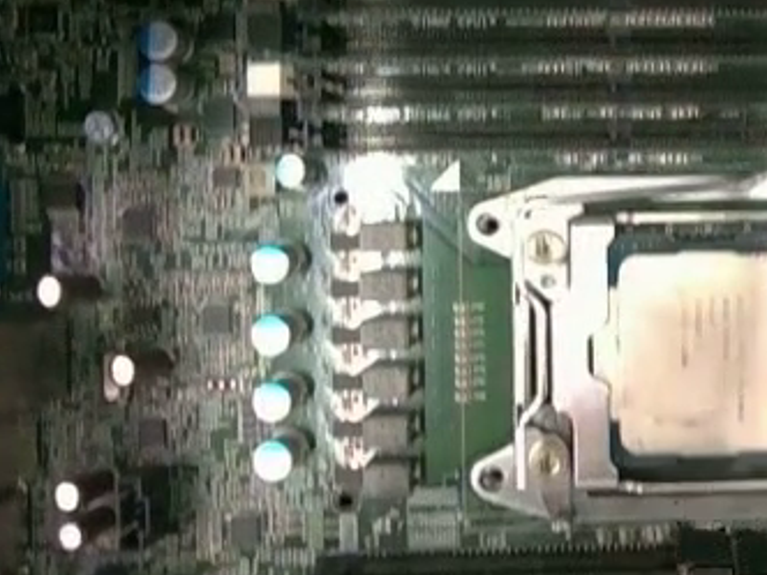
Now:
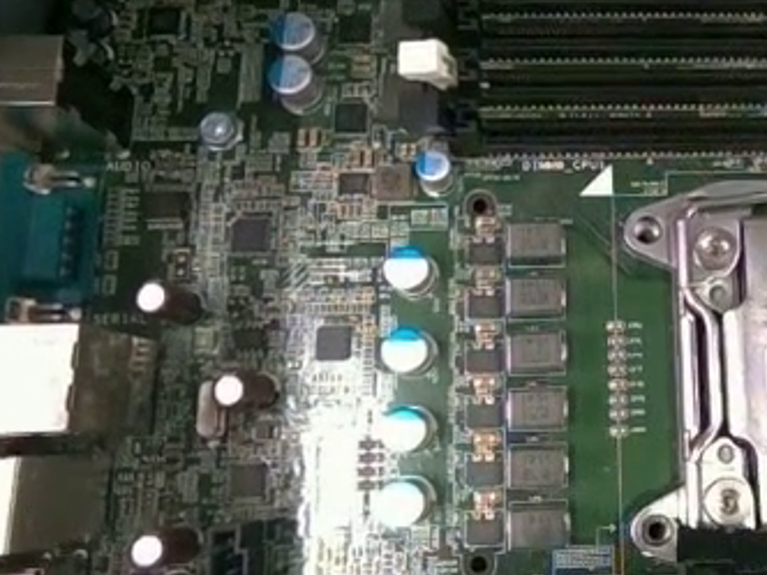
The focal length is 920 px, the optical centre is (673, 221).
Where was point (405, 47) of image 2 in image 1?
[252, 69]
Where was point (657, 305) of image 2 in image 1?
[499, 289]
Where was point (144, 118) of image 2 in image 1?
[35, 115]
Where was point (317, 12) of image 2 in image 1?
[184, 11]
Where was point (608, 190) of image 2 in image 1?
[456, 184]
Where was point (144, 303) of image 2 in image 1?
[44, 298]
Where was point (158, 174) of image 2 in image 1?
[52, 167]
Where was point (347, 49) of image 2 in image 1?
[215, 47]
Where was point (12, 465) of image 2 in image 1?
out of view
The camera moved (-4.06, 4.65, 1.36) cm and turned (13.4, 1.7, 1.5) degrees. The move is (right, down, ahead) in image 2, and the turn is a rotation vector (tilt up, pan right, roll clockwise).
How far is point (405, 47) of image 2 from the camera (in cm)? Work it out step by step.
In image 1: (252, 69)
Lens distortion: small
Corrected for the turn = (252, 69) rotated by (-13.4, -1.7, -1.5) degrees = (222, 296)
Shift in y = 296 - 47 = 249 px
Pixels from centre = 296 - 221 = 75 px
Depth = (focal length · move down - pixels from centre · move ahead) / shift = (920 · 4.65 - 75 · 1.36) / 249 = (4278 - 102) / 249 = 4176 / 249 = 16.8 cm
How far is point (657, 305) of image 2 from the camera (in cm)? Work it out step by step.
In image 1: (499, 289)
Lens distortion: small
Corrected for the turn = (499, 289) rotated by (-13.4, -1.7, -1.5) degrees = (466, 520)
Shift in y = 520 - 305 = 215 px
Pixels from centre = 520 - 221 = 299 px
Depth = (focal length · move down - pixels from centre · move ahead) / shift = (920 · 4.65 - 299 · 1.36) / 215 = (4278 - 406.64) / 215 = 3871.36 / 215 = 18.0 cm
